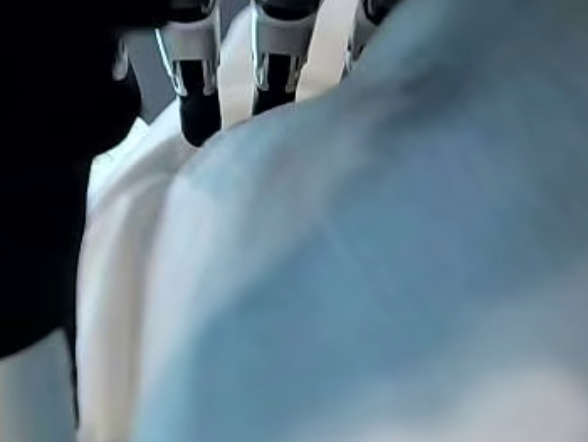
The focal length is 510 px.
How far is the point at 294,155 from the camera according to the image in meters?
0.100

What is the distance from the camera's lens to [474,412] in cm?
7.0

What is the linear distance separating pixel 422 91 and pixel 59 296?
0.068 meters

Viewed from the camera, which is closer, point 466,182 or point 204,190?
point 466,182

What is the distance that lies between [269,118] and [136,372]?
0.066 metres

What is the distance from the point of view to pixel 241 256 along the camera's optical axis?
0.100 m

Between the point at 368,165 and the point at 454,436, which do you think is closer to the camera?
the point at 454,436

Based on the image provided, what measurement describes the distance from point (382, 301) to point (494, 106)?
37 millimetres

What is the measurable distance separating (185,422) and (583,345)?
0.061m

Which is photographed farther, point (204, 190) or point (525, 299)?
point (204, 190)

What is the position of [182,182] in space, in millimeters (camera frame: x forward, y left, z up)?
(129, 29, 10)

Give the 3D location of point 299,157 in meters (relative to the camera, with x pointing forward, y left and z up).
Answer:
(0.099, -0.001, 0.012)

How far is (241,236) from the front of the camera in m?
0.103

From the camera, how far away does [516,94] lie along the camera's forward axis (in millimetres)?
88

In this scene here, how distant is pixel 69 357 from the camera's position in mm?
69

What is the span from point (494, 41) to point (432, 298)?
0.047 meters

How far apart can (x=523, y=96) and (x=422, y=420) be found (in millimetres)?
54

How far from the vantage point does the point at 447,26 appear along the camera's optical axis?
0.314 feet

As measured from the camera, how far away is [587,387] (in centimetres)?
7.4

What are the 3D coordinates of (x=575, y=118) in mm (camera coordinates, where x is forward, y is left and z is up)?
(85, -43, 16)

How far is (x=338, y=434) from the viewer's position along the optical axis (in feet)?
0.234
